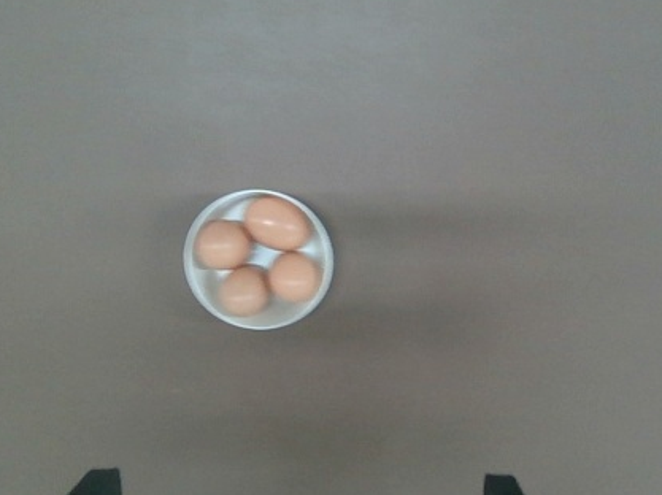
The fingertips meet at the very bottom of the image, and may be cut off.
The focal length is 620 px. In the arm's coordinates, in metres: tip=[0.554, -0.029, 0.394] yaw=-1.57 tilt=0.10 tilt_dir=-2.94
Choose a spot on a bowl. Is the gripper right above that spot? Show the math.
Bowl: pixel (200, 283)
Where the gripper would land: (322, 244)
Error right in the image ≈ -0.102 m
Error up in the image ≈ -0.031 m
Image right, in the arm's axes = (cos(yaw), sin(yaw)) = (cos(-1.57), sin(-1.57)) = (0.001, -1.000)
Image up, in the arm's axes = (-sin(yaw), cos(yaw)) = (1.000, 0.001)
Move = error right × image right + error up × image up = -0.102 × (0.001, -1.000) + (-0.031) × (1.000, 0.001) = (-0.031, 0.102) m
New position = tip + move = (0.554, -0.029) + (-0.031, 0.102) = (0.523, 0.073) m
Length of the move = √((-0.031)² + 0.102²) = 0.107 m
Lined up (within 0.02 m)? 0.107 ≥ 0.02, so no
